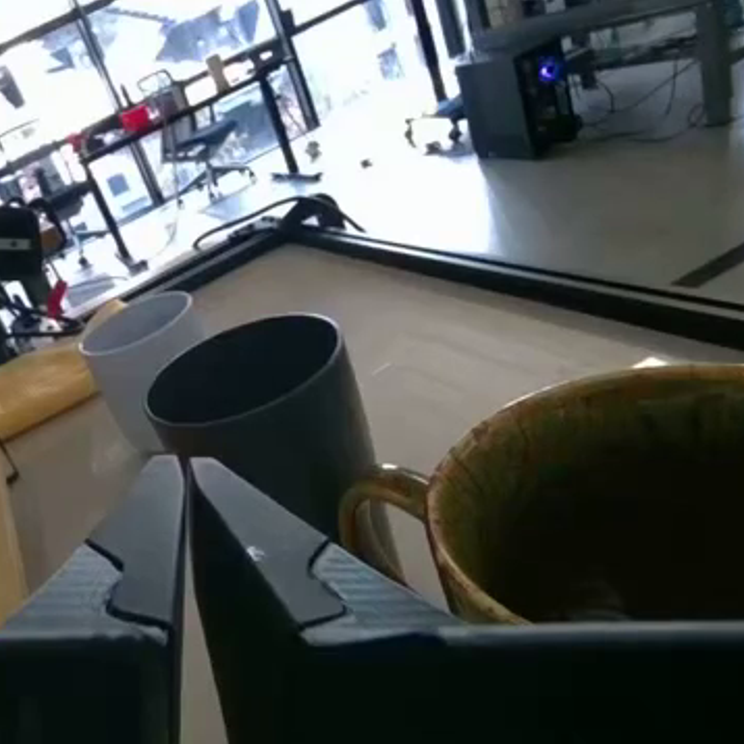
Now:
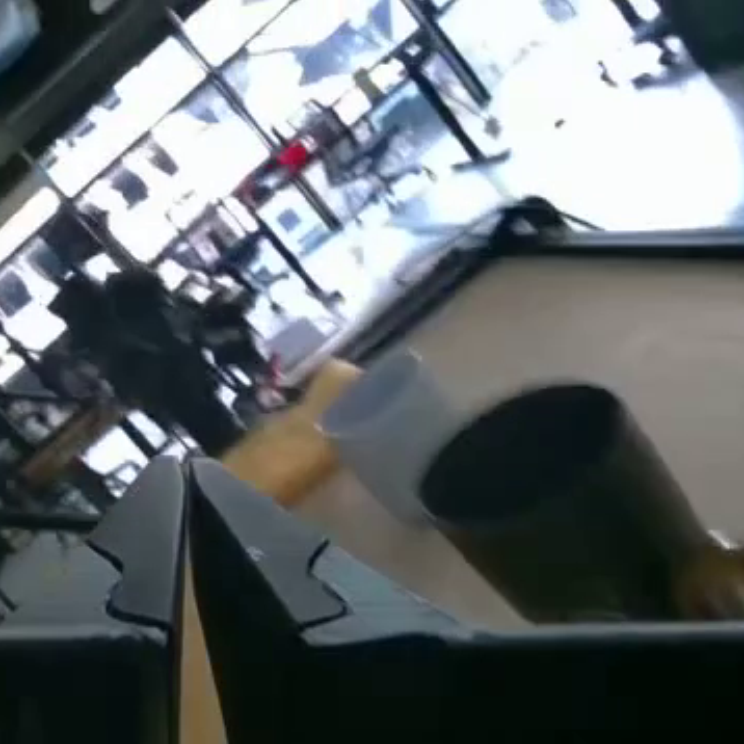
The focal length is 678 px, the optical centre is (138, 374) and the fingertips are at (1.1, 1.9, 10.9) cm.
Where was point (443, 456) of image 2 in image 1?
[175, 364]
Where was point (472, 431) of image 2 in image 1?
[206, 345]
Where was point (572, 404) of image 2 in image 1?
[299, 330]
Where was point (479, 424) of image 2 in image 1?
[214, 341]
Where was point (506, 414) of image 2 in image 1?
[240, 335]
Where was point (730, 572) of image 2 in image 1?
[381, 489]
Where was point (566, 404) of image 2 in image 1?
[294, 330]
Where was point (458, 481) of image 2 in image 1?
[185, 390]
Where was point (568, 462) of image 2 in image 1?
[284, 388]
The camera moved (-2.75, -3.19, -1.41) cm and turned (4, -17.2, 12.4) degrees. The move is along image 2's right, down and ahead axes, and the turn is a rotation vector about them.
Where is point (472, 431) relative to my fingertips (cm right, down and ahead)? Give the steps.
In image 1: (206, 345)
Lens distortion: small
Without the rotation = (206, 345) rotated by (-4, 17.2, -12.4) degrees = (419, 354)
Shift in y = 354 − 431 = -77 px
Pixels from centre = 354 − 374 = -20 px
Depth = (focal length × move down − pixels from centre × move ahead) ÷ shift = (678 × (-3.19) − (-20) × (-1.41)) ÷ (-77) = (-2162.82 − 28.2) ÷ (-77) = -2191.02 ÷ (-77) = 28.5 cm
Right of the camera = (x − centre x) × depth ÷ focal length = (472 − 138) × 28.5 ÷ 678 = 14.0 cm
Down from the camera = (y − centre y) × depth ÷ focal length = (431 − 374) × 28.5 ÷ 678 = 2.4 cm
From the fingertips = (right, down, depth) − fingertips = (14.0, 2.4, 28.5) − (1.1, 1.9, 10.9) = (12.9, 0.5, 17.6) cm
Between the fingers? no
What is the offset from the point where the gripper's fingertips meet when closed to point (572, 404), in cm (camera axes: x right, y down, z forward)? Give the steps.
In image 1: (299, 330)
Lens distortion: small
Without the rotation = (299, 330) rotated by (-4, 17.2, -12.4) degrees = (525, 313)
Shift in y = 313 − 404 = -91 px
Pixels from centre = 313 − 374 = -61 px
Depth = (focal length × move down − pixels from centre × move ahead) ÷ shift = (678 × (-3.19) − (-61) × (-1.41)) ÷ (-91) = (-2162.82 − 86.01) ÷ (-91) = -2248.83 ÷ (-91) = 24.7 cm
Right of the camera ≈ 16.0 cm
Down from the camera ≈ 1.1 cm
From the fingertips = (right, down, depth) − fingertips = (16.0, 1.1, 24.7) − (1.1, 1.9, 10.9) = (14.9, -0.8, 13.8) cm
Between the fingers? no
